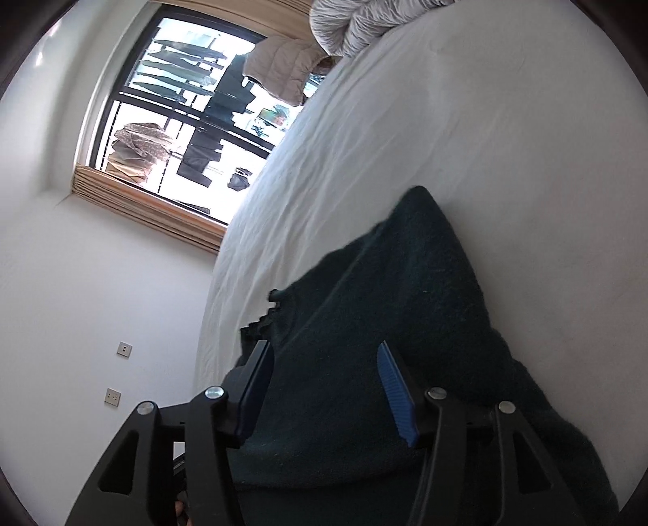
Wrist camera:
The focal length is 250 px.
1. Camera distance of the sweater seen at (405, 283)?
13.0 centimetres
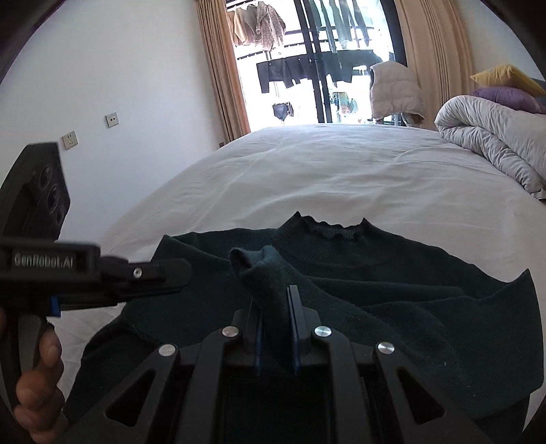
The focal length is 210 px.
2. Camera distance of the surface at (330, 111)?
206.8 centimetres
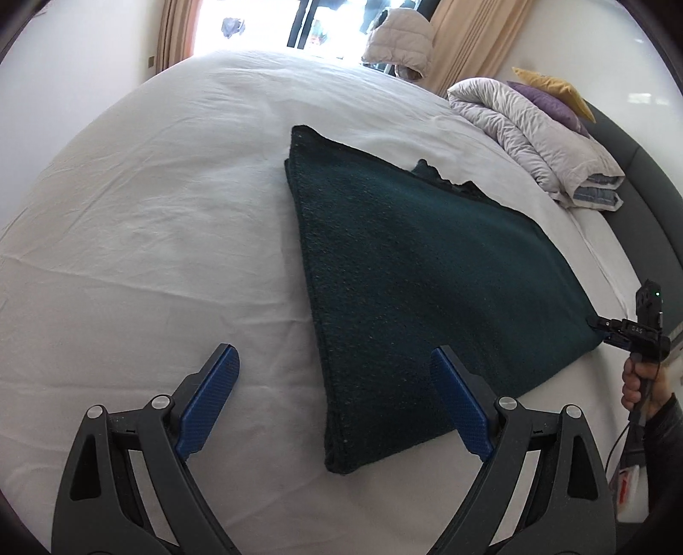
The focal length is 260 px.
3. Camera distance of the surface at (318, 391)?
13.1 centimetres
